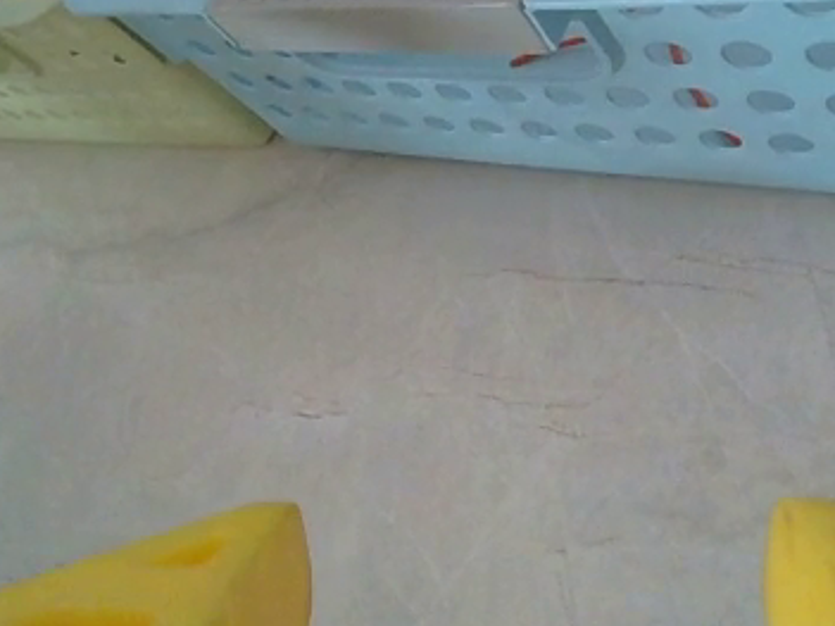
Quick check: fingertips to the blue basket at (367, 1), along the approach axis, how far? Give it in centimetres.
about 9.6 centimetres

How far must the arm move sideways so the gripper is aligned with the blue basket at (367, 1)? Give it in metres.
left 0.029 metres

